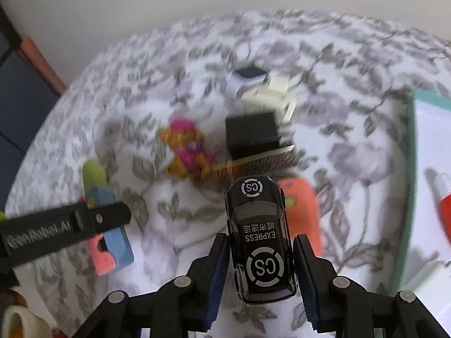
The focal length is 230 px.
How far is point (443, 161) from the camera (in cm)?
17.9
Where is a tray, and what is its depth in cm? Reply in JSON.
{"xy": [411, 179], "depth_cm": 16.8}
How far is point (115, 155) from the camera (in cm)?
28.1
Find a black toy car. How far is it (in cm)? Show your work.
Location: (260, 237)
Edge pixels: (230, 243), (289, 235)
Span in the image = √((289 - 230)² + (243 - 235)²) = 60 px
True span ≈ 2.9 cm
Depth = focal length · true span / span in the image = 230 · 2.9 / 60 = 11.1 cm
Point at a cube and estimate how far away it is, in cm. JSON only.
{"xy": [251, 133], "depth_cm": 20.9}
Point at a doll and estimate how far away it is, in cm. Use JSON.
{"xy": [187, 151], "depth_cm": 22.2}
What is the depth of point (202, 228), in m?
0.21
